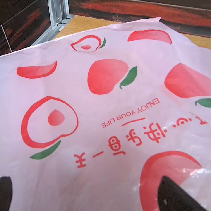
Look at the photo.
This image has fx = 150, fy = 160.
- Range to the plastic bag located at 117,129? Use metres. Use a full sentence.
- By my estimate, the plastic bag located at 117,129 is 0.164 metres from the camera.
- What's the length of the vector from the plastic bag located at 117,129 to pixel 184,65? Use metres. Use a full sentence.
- As the crow flies, the plastic bag located at 117,129 to pixel 184,65 is 0.120 metres.
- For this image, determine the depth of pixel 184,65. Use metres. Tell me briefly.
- Along the camera's viewing axis, pixel 184,65 is 0.208 metres out.
